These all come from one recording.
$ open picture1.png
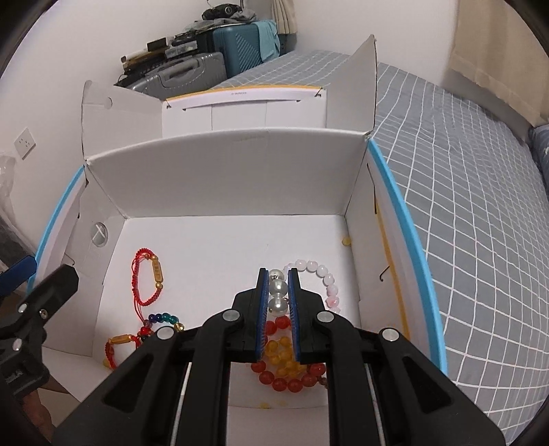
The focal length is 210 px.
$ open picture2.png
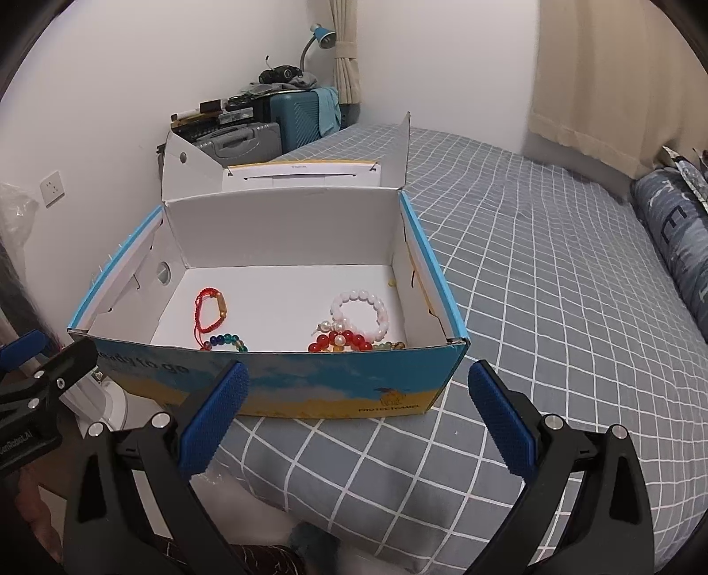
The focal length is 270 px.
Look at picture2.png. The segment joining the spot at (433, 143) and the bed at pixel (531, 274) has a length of 824 millimetres.
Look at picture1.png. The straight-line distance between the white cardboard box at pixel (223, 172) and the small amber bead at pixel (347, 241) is 158 millimetres.
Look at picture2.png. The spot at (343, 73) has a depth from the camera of 984 millimetres.
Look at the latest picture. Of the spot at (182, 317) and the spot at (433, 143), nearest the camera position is the spot at (182, 317).
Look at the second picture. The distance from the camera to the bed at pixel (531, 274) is 407 millimetres.
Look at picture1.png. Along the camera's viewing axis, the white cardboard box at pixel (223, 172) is 209 millimetres out.
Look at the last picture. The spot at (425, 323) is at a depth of 233 millimetres.
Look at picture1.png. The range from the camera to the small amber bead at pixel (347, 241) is 239 millimetres.
